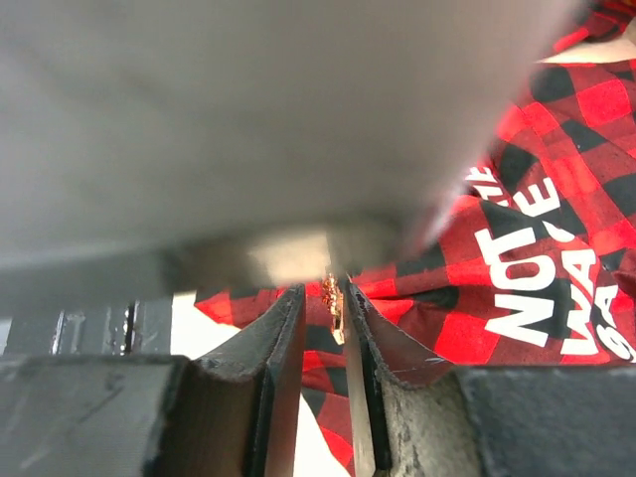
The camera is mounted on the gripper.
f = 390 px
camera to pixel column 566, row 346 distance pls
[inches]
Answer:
9.3
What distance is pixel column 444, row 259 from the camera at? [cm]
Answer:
29.1
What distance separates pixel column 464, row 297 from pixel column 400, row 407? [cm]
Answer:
25.3
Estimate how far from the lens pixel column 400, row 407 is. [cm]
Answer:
4.7
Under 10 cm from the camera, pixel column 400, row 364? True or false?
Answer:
True.
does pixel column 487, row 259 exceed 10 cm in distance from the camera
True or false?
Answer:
True.
